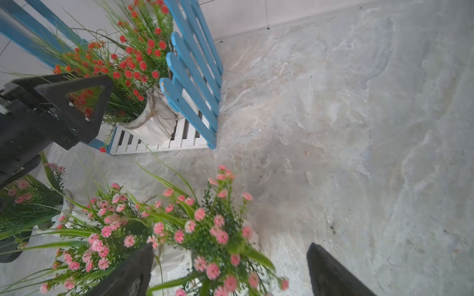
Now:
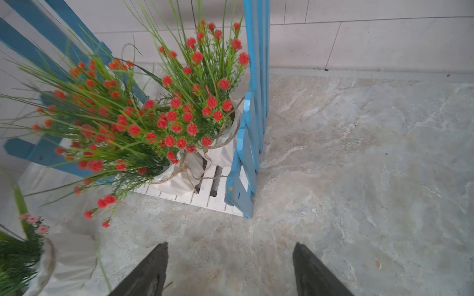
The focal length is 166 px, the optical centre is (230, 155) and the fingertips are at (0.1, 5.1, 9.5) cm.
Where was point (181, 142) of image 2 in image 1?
[136, 74]
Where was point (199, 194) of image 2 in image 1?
[174, 139]
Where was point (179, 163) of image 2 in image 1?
[149, 107]
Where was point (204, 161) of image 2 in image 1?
[176, 116]
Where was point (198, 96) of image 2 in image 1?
[143, 44]
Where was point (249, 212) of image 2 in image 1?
[213, 143]
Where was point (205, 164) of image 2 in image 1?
[176, 118]
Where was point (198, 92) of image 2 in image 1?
[143, 40]
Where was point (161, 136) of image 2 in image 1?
[123, 73]
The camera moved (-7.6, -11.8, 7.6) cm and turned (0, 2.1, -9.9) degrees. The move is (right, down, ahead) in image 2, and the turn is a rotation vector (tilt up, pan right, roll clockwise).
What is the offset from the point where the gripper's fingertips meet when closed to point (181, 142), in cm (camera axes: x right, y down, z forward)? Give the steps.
Match in image 1: (136, 74)
Lens distortion: small, but non-square pixels can throw off triangulation
Depth ~ 15.8 cm
Right of the camera = (x - centre x) * depth / focal length = (181 - 230) * 15.8 / 166 = -4.7 cm
Down from the camera = (y - centre y) * depth / focal length = (142 - 155) * 15.8 / 166 = -1.2 cm
Offset = (right, down, depth) - fingertips = (-4.7, -1.2, 15.8) - (0.1, 5.1, 9.5) = (-4.8, -6.3, 6.3) cm
Is that point where the fingertips would close? no
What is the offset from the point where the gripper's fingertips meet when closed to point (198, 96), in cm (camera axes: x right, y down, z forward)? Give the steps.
Match in image 1: (143, 44)
Lens distortion: small, but non-square pixels can throw off triangulation
Depth ~ 16.8 cm
Right of the camera ~ -3.2 cm
Down from the camera ~ -5.7 cm
Offset = (right, down, depth) - fingertips = (-3.2, -5.7, 16.8) - (0.1, 5.1, 9.5) = (-3.3, -10.8, 7.3) cm
Is that point where the fingertips would close? no
